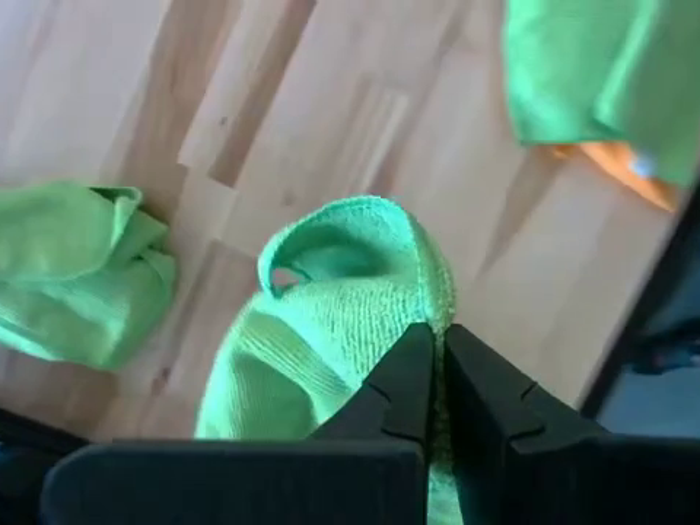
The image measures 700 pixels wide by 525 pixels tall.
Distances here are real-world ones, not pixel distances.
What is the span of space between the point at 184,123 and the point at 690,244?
39.7 cm

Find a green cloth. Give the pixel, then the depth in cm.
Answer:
(334, 315), 12.7 cm

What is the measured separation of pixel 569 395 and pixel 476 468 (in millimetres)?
350

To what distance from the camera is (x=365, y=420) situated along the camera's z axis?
0.206ft

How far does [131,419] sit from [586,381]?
0.36 m

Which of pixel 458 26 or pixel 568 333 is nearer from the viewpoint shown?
pixel 458 26

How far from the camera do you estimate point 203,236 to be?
35.6 centimetres

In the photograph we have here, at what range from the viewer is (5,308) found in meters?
0.32

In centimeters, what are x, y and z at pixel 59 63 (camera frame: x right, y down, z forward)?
(-19.7, -13.5, 34.0)

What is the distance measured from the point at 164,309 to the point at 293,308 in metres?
0.26

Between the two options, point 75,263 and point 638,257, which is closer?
point 75,263

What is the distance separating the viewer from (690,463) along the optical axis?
1.29 inches

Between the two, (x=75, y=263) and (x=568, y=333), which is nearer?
(x=75, y=263)

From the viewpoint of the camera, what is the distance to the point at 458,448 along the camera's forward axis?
0.265 feet

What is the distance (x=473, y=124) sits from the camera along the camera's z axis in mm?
344

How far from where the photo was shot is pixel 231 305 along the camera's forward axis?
1.190 feet

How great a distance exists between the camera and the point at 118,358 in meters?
0.35

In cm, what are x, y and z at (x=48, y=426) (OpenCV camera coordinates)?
(-22.5, 12.3, 37.4)
